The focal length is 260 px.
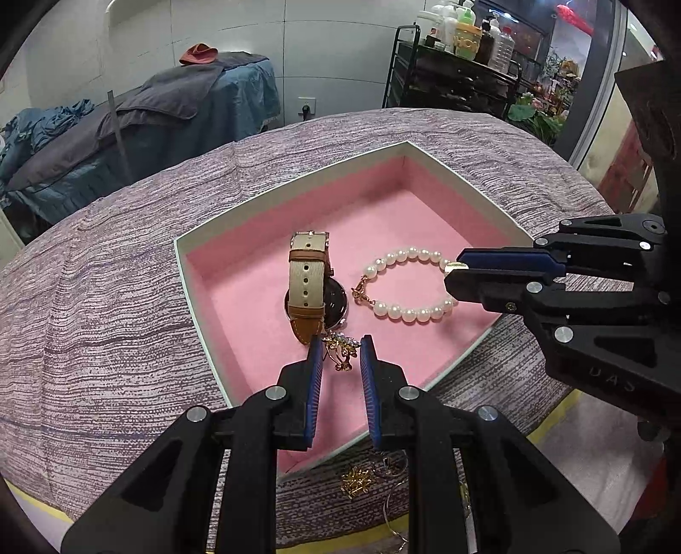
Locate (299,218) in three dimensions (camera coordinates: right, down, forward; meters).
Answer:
(-0.031, -0.043, 0.194)

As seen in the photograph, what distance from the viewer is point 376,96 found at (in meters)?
1.03

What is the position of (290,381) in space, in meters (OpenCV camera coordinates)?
(-0.018, 0.039, 0.089)

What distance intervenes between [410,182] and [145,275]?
0.25 metres

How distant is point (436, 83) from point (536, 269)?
0.76 metres

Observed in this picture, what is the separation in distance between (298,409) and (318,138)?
0.30 meters

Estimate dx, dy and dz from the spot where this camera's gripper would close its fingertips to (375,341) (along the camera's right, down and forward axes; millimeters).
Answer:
(22, 6, 27)

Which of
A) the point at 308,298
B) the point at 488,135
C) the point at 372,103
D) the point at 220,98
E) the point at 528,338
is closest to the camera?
the point at 308,298

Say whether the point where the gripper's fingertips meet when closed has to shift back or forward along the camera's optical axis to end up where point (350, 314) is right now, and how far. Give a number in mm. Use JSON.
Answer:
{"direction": "forward", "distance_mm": 37}

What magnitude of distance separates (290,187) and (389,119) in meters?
0.24

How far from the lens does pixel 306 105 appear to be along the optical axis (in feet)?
3.54

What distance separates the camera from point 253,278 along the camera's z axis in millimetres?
181

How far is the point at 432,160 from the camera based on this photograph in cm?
18.4

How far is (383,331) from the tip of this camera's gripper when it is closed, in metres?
0.04

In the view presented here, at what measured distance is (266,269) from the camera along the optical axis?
185 millimetres

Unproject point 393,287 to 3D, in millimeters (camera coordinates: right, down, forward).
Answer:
(37, 8, 177)

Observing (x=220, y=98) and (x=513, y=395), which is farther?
(x=220, y=98)

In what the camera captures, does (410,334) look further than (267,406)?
Yes

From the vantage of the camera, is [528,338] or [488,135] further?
[488,135]

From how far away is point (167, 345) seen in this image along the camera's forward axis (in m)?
0.15

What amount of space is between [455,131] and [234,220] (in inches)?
12.91

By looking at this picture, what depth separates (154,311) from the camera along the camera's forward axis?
16.4 cm

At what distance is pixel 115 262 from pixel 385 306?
0.809 ft

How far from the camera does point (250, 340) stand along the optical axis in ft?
0.51

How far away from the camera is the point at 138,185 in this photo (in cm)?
25.8

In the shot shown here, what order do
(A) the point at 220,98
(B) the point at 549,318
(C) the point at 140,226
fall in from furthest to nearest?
(A) the point at 220,98, (C) the point at 140,226, (B) the point at 549,318

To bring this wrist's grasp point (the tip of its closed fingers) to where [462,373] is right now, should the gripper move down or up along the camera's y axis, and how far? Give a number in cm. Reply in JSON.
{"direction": "down", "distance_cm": 2.7}
